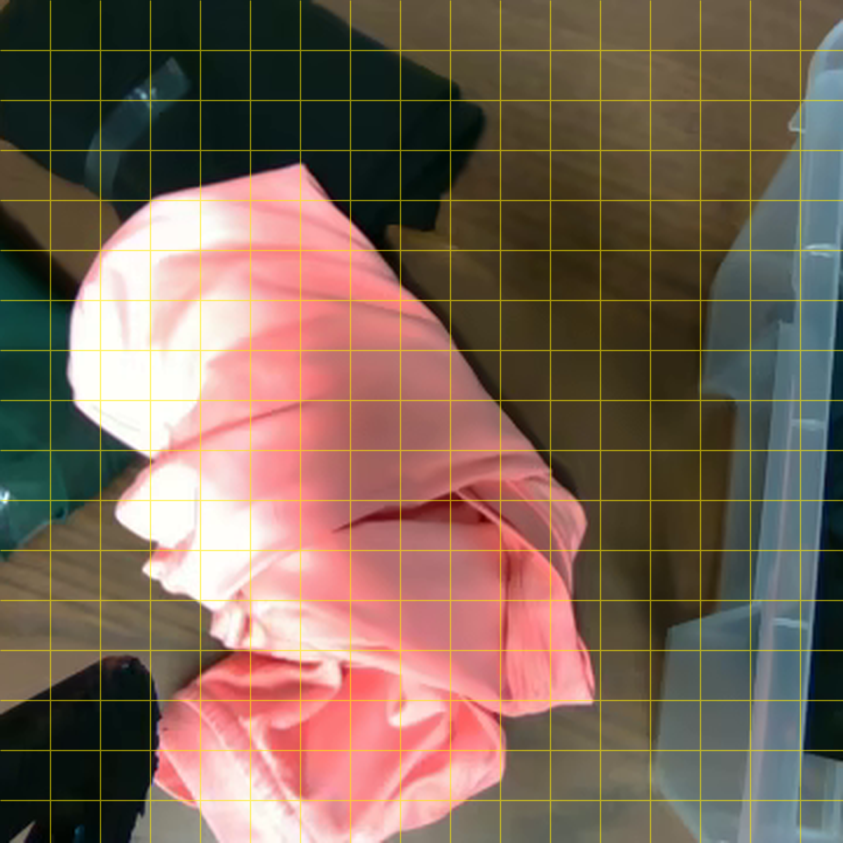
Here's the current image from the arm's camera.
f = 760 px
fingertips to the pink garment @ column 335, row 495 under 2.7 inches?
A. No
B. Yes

A

